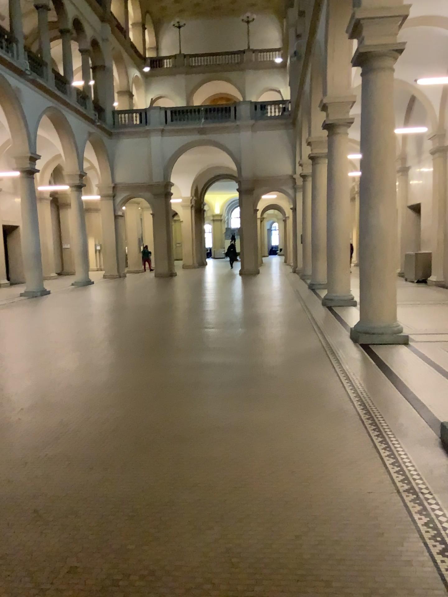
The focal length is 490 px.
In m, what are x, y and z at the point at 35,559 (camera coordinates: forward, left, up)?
(2.45, 0.93, -1.33)

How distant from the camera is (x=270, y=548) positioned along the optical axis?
2498mm

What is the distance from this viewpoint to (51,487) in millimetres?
3197

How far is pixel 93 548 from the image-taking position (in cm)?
253

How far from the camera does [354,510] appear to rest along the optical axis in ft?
9.22

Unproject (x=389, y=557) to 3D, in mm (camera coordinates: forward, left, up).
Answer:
(2404, -810, -1291)

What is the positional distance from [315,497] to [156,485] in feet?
3.30

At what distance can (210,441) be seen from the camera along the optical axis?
3.86m

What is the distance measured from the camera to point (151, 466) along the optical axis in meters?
3.45

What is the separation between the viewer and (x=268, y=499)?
117 inches

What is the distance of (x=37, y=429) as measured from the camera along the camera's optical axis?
4148 mm

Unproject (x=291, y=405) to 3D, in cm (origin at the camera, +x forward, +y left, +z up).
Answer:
(456, -63, -105)

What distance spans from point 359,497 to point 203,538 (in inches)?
39.1

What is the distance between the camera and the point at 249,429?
408cm
